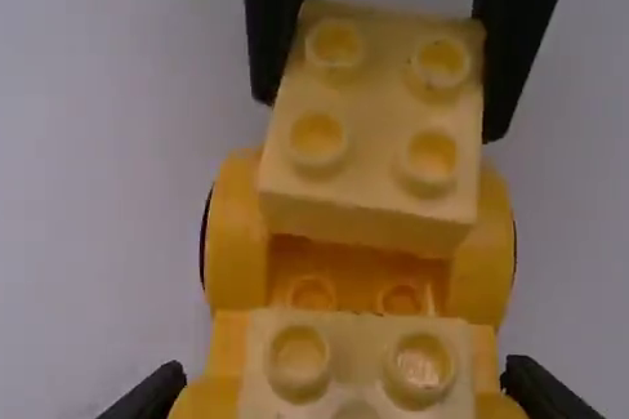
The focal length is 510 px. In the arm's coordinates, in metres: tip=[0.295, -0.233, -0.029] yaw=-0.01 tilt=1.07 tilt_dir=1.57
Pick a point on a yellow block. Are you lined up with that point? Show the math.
Yellow block: at (373, 84)
Going straight down, the gripper lands at: (347, 387)
Error right in the image ~ 0.005 m
Error up in the image ~ 0.035 m
Image right, in the arm's axes = (cos(yaw), sin(yaw)) = (cos(-0.01), sin(-0.01)) = (1.000, -0.010)
Image up, in the arm's axes = (-sin(yaw), cos(yaw)) = (0.010, 1.000)
Move = error right * image right + error up * image up = 0.005 * (1.000, -0.010) + 0.035 * (0.010, 1.000) = (0.005, 0.035) m
Goal = tip + move = (0.295, -0.233) + (0.005, 0.035) = (0.300, -0.198) m
Distance to move = sqrt(0.005**2 + 0.035**2) = 0.035 m
Lined up (within 0.02 m)? 0.035 >= 0.02, so no
